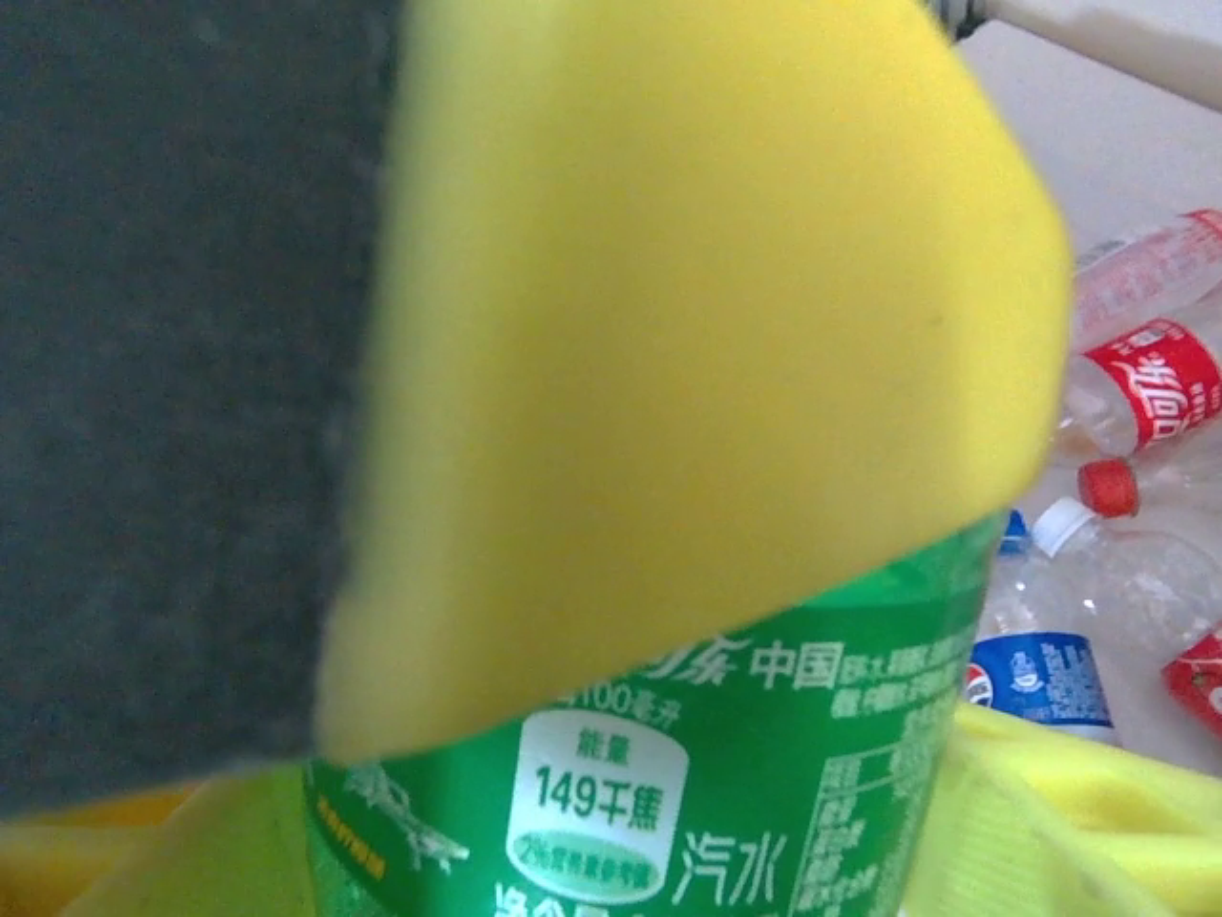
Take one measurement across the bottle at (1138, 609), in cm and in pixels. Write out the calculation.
Real size ≈ 6.7 cm
Edges: (1114, 653), (1179, 539)
Size in the image = sqrt((1179 - 1114)^2 + (653 - 539)^2) = 131 px
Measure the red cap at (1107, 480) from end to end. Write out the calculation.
Real size ≈ 3.0 cm
Edges: (1105, 459), (1111, 516)
Size in the image = sqrt((1111 - 1105)^2 + (516 - 459)^2) = 57 px
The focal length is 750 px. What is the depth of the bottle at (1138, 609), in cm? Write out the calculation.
Depth = focal length * real size / size in the image = 750 * 6.7 / 131 = 38.4 cm
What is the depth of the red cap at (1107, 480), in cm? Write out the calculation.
Depth = focal length * real size / size in the image = 750 * 3.0 / 57 = 39.5 cm
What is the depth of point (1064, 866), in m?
0.06
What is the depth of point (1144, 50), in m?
0.55
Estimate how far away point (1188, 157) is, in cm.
49.9
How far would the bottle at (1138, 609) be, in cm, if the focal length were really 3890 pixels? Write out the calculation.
Depth = focal length * real size / size in the image = 3890 * 6.7 / 131 = 199.0 cm
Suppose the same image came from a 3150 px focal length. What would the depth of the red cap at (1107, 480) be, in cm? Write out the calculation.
Depth = focal length * real size / size in the image = 3150 * 3.0 / 57 = 165.8 cm
